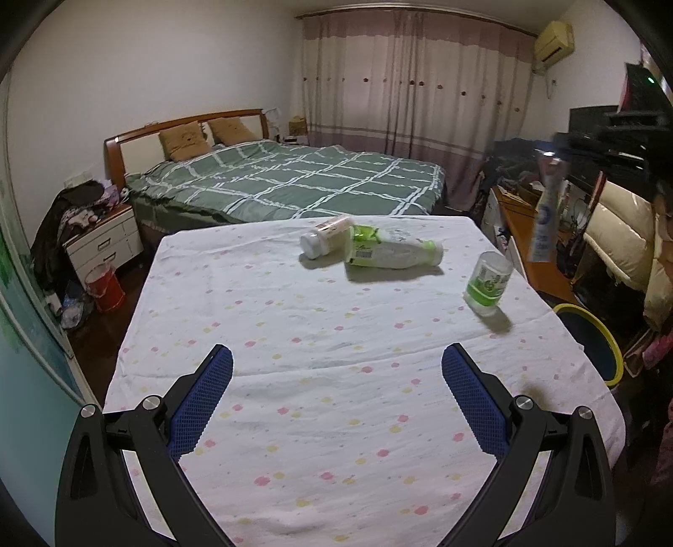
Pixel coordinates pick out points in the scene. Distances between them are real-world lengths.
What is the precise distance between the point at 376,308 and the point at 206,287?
231 mm

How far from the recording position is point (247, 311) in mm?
300

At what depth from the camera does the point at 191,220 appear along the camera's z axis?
3.693 feet

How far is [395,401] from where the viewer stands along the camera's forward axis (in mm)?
213

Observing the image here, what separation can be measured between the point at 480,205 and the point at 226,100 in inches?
116.27

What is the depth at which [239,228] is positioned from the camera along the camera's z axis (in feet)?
1.395

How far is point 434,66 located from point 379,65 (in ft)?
2.145

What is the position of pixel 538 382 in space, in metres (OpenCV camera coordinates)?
(0.239, 0.123, 0.212)

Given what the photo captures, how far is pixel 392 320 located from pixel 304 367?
0.392ft

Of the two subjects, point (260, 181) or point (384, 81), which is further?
point (384, 81)

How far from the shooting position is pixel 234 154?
6.286 ft

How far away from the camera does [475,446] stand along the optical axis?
0.168 meters

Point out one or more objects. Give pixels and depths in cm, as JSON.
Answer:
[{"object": "dotted white cloth", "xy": [236, 295], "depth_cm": 32.1}, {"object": "table", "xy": [295, 379], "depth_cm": 22.9}, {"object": "cup", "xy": [488, 284], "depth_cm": 28.8}]

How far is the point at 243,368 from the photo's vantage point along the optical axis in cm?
23.3

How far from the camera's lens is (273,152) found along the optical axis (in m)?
2.153

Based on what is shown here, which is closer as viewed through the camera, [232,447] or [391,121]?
[232,447]

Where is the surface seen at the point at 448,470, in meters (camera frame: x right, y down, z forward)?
(0.094, 0.159, 0.153)

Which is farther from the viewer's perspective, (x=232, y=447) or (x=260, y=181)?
(x=260, y=181)
